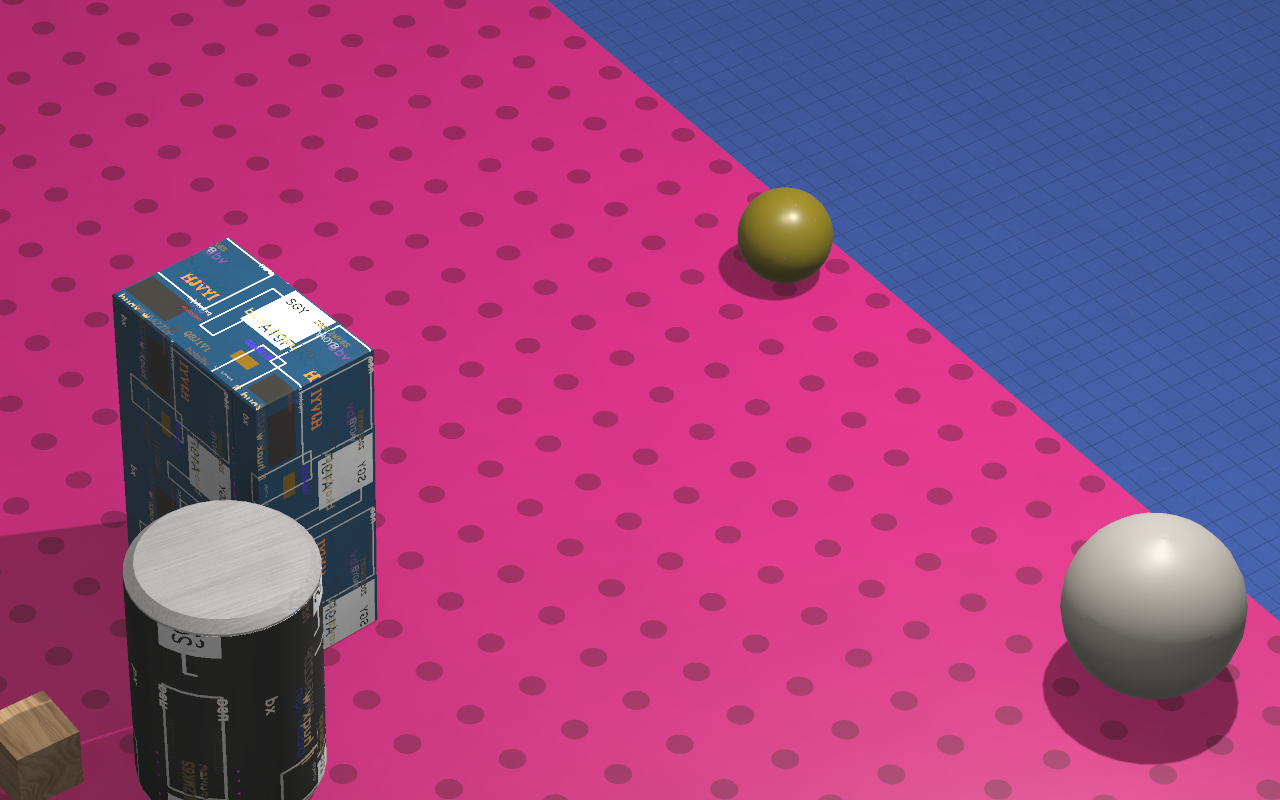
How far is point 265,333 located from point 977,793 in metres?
0.329

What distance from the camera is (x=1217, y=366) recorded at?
2799 mm

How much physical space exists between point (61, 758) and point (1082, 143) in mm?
1535

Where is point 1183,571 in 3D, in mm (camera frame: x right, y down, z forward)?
(212, 67, 1613)

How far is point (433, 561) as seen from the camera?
1708 mm

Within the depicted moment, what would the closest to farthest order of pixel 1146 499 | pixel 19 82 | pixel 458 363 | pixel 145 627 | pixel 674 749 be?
pixel 145 627, pixel 674 749, pixel 458 363, pixel 19 82, pixel 1146 499

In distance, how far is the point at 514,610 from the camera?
1687 mm

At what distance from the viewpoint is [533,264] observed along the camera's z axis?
6.108 feet

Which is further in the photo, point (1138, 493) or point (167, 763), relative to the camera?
point (1138, 493)

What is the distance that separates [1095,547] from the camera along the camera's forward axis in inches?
64.26

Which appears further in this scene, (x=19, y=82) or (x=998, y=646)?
(x=19, y=82)

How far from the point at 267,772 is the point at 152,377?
164mm

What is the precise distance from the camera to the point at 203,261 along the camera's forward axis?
5.332 feet

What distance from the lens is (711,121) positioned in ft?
9.826

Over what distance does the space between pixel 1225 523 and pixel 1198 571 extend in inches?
42.25

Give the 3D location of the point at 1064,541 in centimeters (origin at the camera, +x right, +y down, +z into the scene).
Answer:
(17.7, 5.9, 173.0)

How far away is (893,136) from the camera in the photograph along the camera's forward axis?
2988 millimetres

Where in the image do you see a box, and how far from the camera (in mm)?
(251, 412), 1561 mm
